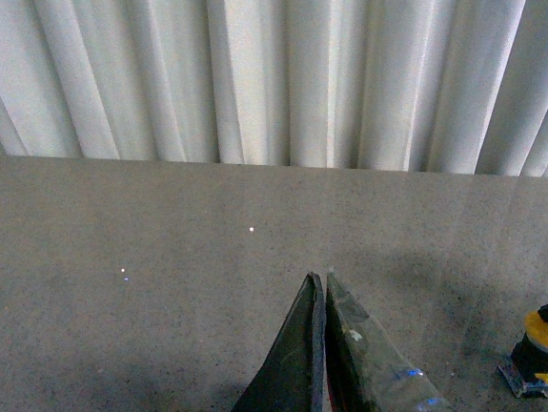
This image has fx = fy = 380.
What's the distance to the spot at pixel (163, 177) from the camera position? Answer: 696 millimetres
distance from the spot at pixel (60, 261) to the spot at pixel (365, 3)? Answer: 559 millimetres
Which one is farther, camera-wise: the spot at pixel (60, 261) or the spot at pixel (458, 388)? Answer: the spot at pixel (60, 261)
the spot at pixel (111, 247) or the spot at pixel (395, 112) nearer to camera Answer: the spot at pixel (111, 247)
